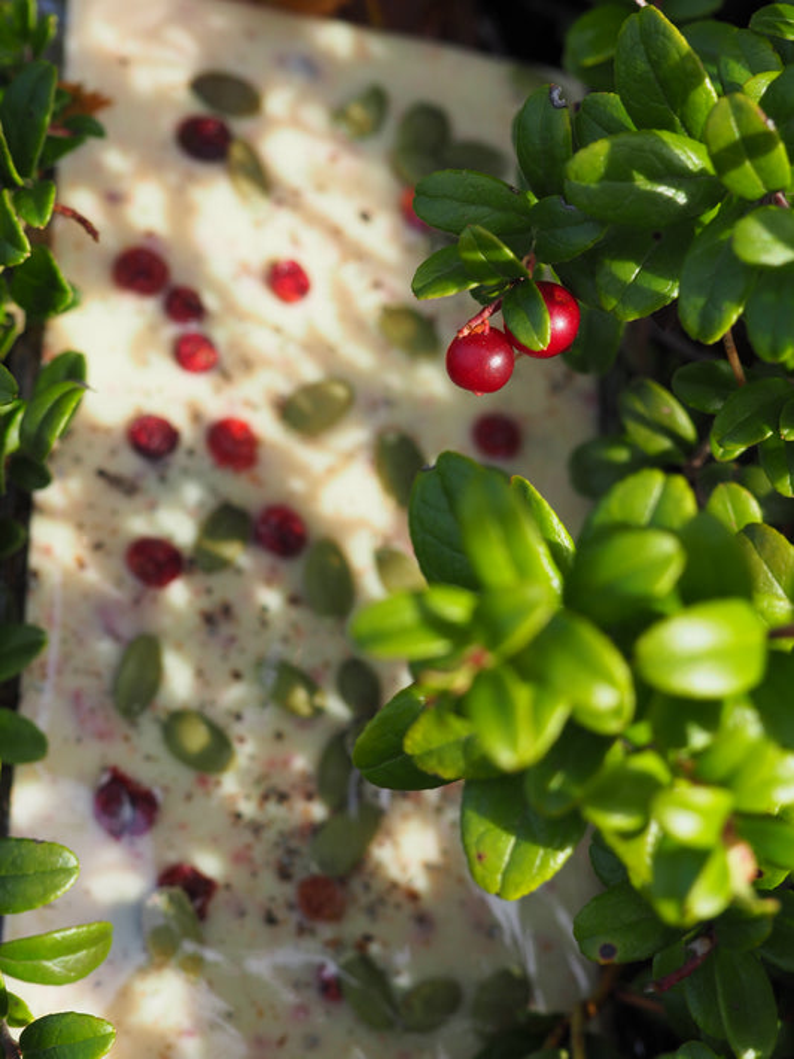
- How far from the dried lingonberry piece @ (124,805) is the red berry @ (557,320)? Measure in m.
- Somewhere around 0.091 metres.
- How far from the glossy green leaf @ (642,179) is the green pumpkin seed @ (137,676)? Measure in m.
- Somewhere around 0.101 metres.
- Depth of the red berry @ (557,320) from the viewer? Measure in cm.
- 17.0 centimetres, roughly.
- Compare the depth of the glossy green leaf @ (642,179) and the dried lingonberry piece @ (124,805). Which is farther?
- The dried lingonberry piece is deeper.
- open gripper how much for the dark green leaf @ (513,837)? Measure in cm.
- I'd estimate 0.9 centimetres.
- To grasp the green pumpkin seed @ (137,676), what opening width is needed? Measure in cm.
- Probably around 0.6 centimetres.
